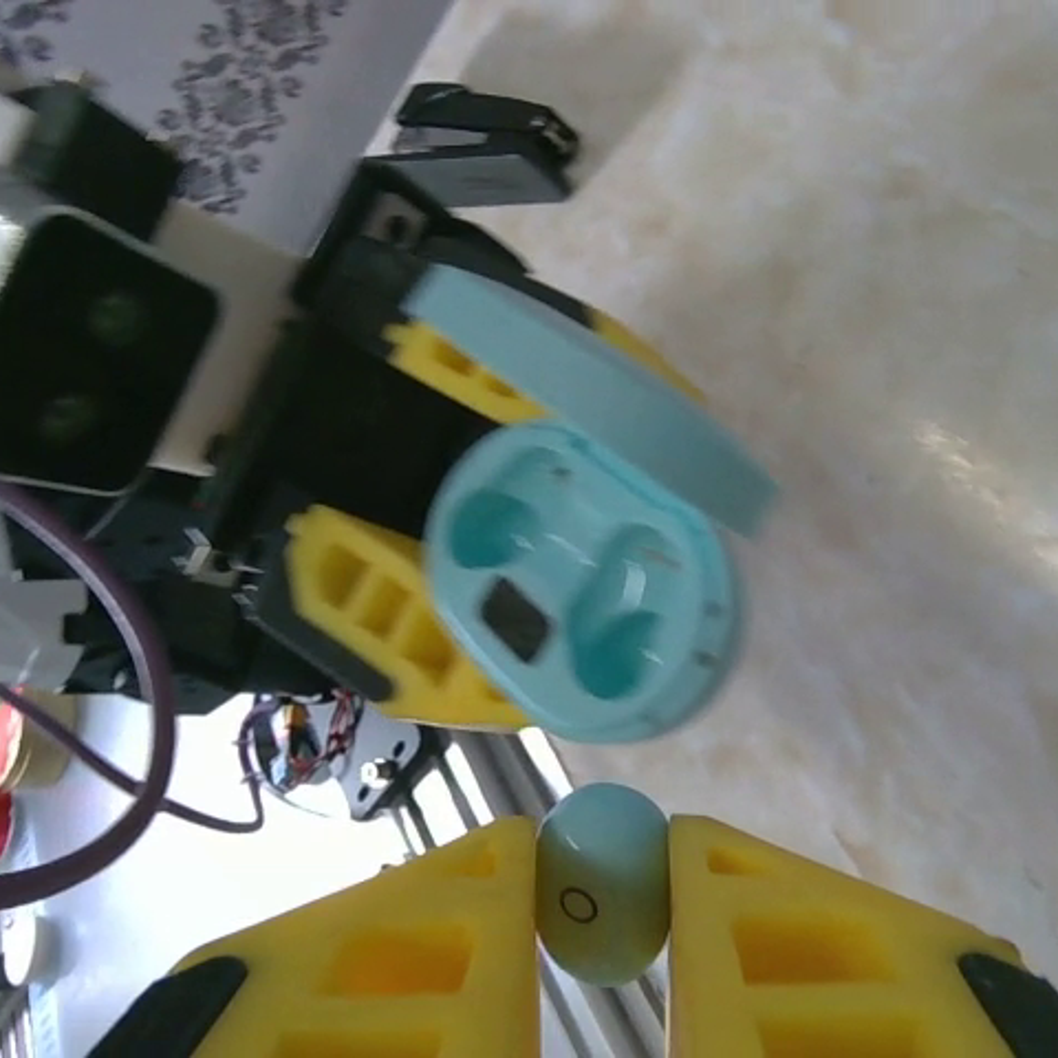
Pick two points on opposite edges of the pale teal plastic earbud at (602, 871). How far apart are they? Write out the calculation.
Actual size ≈ 1.9 cm
Endpoints: (602, 783), (602, 984)
Size in pixels = 984 - 783 = 201 px
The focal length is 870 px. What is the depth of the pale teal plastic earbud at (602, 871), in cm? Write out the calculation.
Depth = focal length × actual size / size in pixels = 870 × 1.9 / 201 = 8.2 cm
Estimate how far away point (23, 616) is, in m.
0.343
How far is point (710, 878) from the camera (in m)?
0.076
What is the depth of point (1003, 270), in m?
0.289
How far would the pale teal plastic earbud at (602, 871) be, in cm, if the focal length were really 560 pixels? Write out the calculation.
Depth = focal length × actual size / size in pixels = 560 × 1.9 / 201 = 5.3 cm
